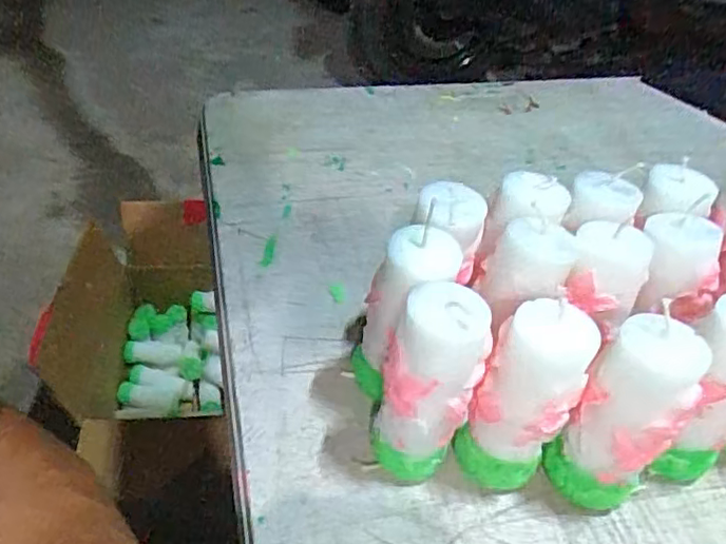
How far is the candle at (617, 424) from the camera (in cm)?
30.3
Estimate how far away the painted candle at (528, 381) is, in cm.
30.5
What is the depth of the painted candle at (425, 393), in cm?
30.8
